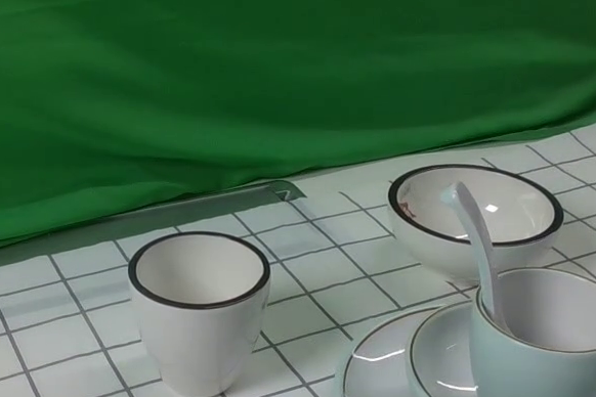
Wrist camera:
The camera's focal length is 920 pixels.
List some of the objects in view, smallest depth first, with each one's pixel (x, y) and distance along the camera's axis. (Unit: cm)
- white spoon: [458, 196], 43.5 cm
- white bowl with black rim: [523, 220], 62.1 cm

